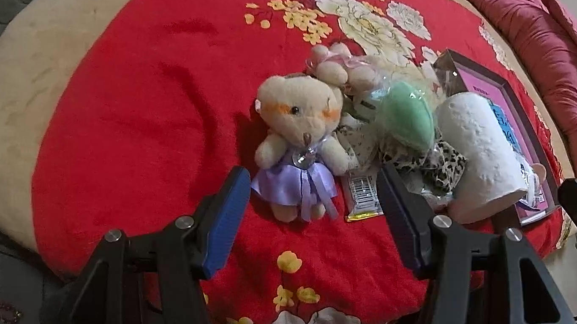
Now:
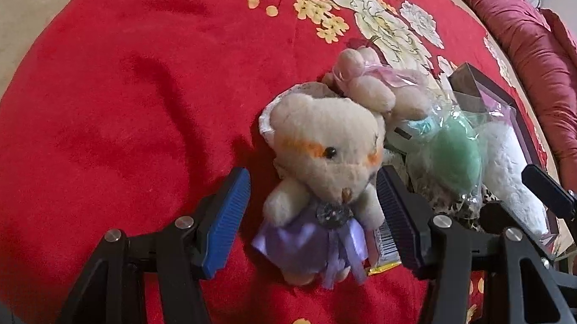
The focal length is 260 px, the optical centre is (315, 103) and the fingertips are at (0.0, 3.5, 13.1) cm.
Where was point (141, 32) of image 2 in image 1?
[163, 49]
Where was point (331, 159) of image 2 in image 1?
[295, 114]
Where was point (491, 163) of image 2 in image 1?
[459, 128]
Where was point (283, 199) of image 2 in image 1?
[267, 147]
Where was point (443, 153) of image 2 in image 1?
[392, 113]
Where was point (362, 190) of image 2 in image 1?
[321, 138]
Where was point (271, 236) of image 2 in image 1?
[261, 177]
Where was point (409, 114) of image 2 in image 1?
[359, 85]
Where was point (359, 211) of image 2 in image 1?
[325, 158]
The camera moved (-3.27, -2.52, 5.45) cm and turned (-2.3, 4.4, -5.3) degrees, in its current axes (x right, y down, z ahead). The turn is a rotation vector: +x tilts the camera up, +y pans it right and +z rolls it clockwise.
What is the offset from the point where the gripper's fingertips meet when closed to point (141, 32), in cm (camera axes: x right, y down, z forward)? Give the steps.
Same point in image 1: (163, 49)
Lens distortion: noticeable, but triangulation still works here
With the camera's turn undone = (163, 49) rotated by (2.3, -4.4, 5.3) degrees = (140, 19)
Disparity in y = 19 - 32 = -13 px
Pixels from centre = 19 - 103 = -84 px
Depth = (focal length * move down - pixels from centre * move ahead) / disparity = (260 * (-2.52) - (-84) * 5.45) / (-13) = (-655.2 - (-457.8)) / (-13) = -197.4 / (-13) = 15.2 cm
Right of the camera ≈ -12.5 cm
Down from the camera ≈ -5.1 cm
From the fingertips = (right, down, depth) - fingertips = (-12.5, -5.1, 15.2) - (0.0, 3.5, 13.1) = (-12.5, -8.6, 2.1) cm
Between the fingers? no
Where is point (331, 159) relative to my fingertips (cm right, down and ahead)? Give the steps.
Same point in image 1: (295, 114)
Lens distortion: small
With the camera's turn undone = (295, 114) rotated by (2.3, -4.4, 5.3) degrees = (274, 101)
Disparity in y = 101 - 159 = -58 px
Pixels from centre = 101 - 103 = -2 px
Depth = (focal length * move down - pixels from centre * move ahead) / disparity = (260 * (-2.52) - (-2) * 5.45) / (-58) = (-655.2 - (-10.9)) / (-58) = -644.3 / (-58) = 11.1 cm
Right of the camera = (x - centre x) * depth / focal length = (331 - 315) * 11.1 / 260 = 0.7 cm
Down from the camera = (y - centre y) * depth / focal length = (159 - 103) * 11.1 / 260 = 2.4 cm
From the fingertips = (right, down, depth) - fingertips = (0.7, 2.4, 11.1) - (0.0, 3.5, 13.1) = (0.7, -1.1, -2.0) cm
Between the fingers? maybe
